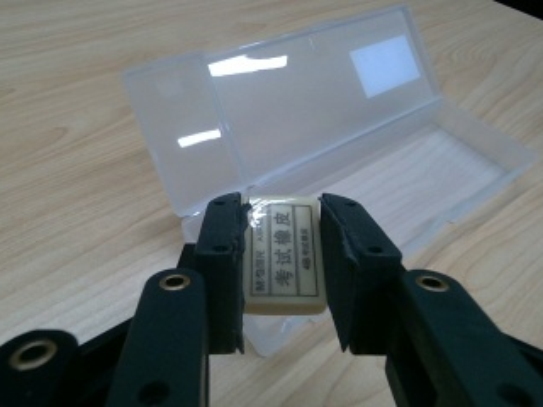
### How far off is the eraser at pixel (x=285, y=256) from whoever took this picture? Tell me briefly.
9.8cm from the camera.

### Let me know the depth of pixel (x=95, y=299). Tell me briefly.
Roughly 16.4cm from the viewpoint.

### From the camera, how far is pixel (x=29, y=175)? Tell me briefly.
About 20.6cm from the camera.

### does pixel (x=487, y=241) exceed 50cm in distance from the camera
no

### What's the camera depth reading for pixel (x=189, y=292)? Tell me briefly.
Close to 6.7cm.

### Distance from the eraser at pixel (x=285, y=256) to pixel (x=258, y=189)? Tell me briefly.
My estimate is 10.2cm.

